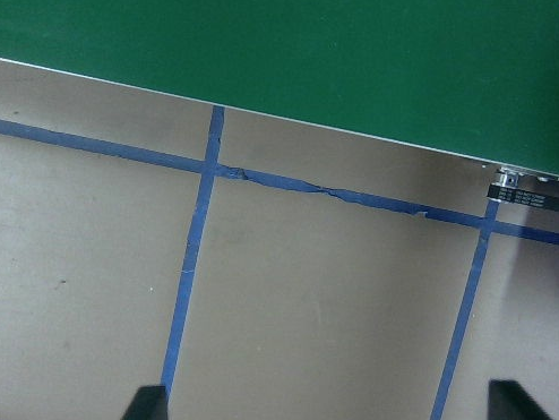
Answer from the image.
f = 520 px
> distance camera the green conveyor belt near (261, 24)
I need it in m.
0.323 meters
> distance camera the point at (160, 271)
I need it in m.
0.416 meters
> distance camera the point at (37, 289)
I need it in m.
0.410 meters
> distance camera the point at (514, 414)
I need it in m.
0.128 meters
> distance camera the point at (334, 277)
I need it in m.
0.430 meters
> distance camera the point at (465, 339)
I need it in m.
0.450 meters
